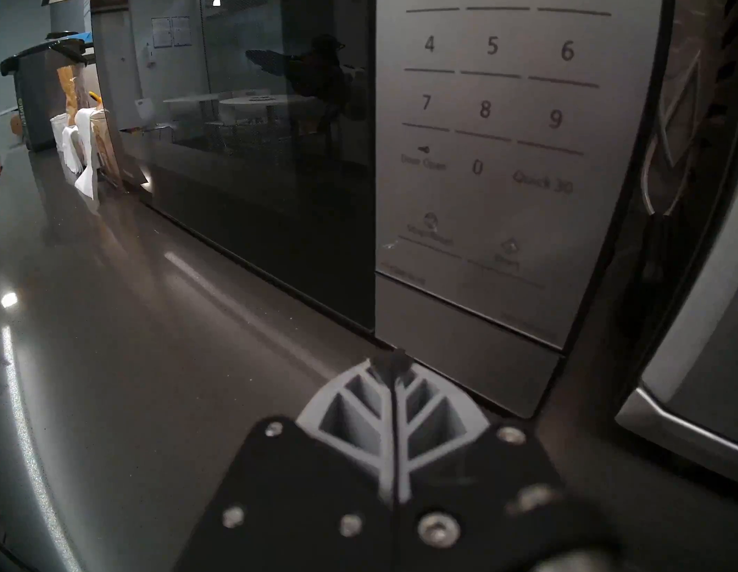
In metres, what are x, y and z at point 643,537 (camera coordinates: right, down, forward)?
(0.104, 0.099, 0.100)

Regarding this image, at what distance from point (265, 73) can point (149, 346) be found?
16.3 centimetres

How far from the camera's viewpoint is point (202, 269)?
261 millimetres

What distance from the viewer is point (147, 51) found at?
21.8 cm

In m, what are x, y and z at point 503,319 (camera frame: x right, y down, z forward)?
(0.049, 0.012, 0.119)

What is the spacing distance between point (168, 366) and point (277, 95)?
15.1 cm

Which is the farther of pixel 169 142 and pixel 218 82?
pixel 169 142

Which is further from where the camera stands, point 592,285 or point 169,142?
point 169,142

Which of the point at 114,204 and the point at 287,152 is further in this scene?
the point at 114,204

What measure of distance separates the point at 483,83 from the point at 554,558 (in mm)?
109

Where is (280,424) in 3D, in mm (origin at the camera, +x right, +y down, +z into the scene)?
(-21, 33, 80)

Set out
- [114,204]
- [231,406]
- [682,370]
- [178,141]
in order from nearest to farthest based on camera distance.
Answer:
[682,370], [231,406], [178,141], [114,204]

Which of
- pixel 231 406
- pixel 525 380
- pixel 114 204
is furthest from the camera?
pixel 114 204

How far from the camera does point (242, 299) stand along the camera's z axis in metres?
0.23

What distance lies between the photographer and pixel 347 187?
0.473 feet

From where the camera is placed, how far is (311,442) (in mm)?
75

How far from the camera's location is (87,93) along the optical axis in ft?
2.21

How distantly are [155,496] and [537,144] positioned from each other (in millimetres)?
183

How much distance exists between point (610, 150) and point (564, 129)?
0.042ft

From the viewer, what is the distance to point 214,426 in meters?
0.15

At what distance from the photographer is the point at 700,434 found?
0.09 m

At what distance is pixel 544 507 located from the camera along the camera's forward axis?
2.07 inches

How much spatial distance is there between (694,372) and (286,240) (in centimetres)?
19.2
